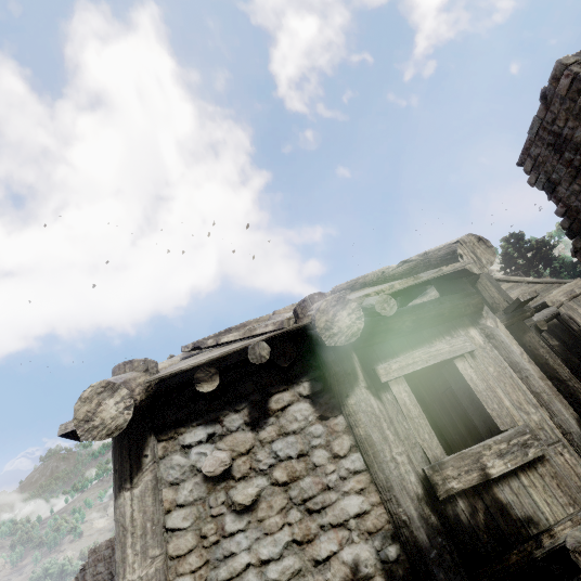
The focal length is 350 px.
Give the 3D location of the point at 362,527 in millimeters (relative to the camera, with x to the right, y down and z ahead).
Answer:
(711, 2324, 3384)

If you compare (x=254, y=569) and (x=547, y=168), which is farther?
(x=547, y=168)

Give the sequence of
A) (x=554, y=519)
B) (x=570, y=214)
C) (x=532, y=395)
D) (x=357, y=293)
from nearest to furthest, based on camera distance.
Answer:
(x=554, y=519) < (x=532, y=395) < (x=357, y=293) < (x=570, y=214)

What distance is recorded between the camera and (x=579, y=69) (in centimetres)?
1031

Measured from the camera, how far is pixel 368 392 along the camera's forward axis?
4.00 metres

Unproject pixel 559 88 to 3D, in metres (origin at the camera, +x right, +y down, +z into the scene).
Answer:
(8.60, -6.43, 10.93)

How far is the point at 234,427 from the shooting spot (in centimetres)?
400

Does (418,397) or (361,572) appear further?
(418,397)

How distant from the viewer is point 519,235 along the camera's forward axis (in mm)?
55080

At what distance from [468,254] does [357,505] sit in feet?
10.9

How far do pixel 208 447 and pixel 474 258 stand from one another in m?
4.04

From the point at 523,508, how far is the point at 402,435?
1.32m

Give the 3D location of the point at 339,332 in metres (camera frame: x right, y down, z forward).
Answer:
(0.55, 0.46, 3.81)

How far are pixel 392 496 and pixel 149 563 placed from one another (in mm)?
2364

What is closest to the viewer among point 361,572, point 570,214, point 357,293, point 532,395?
point 361,572

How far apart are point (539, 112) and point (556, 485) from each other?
43.7ft

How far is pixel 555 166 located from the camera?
12545 mm

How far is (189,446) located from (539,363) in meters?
7.06

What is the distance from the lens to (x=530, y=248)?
54.0 meters

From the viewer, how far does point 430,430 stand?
3979 mm

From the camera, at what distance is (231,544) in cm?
335

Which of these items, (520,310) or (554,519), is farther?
(520,310)

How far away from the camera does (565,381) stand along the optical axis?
6.74 metres
